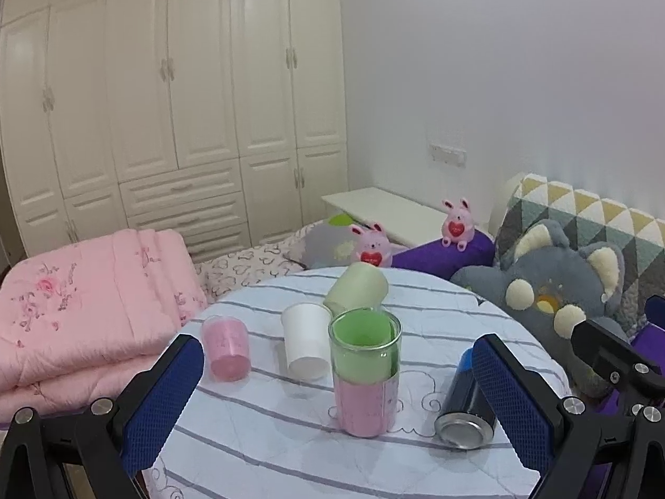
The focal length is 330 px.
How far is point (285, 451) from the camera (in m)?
0.289
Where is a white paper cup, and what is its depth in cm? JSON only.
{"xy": [305, 323], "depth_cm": 40.7}
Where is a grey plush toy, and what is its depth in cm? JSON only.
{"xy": [548, 285], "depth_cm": 76.6}
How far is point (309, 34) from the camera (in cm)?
185.0
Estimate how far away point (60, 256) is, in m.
1.058
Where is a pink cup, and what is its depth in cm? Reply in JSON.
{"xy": [224, 335], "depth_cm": 39.2}
